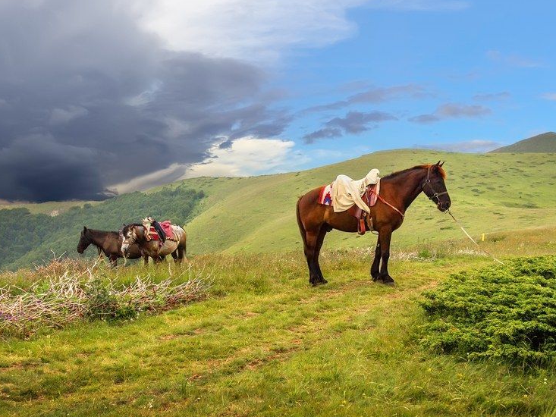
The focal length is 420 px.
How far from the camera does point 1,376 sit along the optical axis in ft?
19.2

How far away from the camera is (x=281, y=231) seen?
70097 mm

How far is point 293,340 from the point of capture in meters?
7.49

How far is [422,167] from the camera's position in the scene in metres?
12.5

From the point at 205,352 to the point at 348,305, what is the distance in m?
4.12

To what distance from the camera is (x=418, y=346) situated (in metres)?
6.28

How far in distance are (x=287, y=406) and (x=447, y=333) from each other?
276cm

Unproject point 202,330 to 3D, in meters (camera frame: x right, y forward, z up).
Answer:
(-1.48, 8.25, -2.38)

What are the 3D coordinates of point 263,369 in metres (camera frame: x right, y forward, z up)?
(-0.21, 6.01, -2.29)

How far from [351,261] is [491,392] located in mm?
11050

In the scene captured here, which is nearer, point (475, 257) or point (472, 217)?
point (475, 257)

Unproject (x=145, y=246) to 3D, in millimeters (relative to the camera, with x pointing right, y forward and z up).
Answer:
(-4896, 15511, -1388)

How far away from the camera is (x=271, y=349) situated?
703 centimetres

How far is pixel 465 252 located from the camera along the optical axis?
20.3 meters

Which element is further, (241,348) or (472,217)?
(472,217)

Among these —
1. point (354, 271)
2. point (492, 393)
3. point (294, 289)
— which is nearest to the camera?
point (492, 393)

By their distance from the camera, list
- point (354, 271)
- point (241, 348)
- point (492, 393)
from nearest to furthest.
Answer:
1. point (492, 393)
2. point (241, 348)
3. point (354, 271)

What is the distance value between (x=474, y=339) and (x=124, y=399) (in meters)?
4.63

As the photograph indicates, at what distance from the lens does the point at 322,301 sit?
10159 millimetres

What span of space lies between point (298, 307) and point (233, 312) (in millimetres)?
1479

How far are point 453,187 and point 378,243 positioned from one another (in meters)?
62.3

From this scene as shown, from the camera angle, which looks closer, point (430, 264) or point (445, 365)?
point (445, 365)

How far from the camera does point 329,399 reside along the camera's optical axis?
479 centimetres
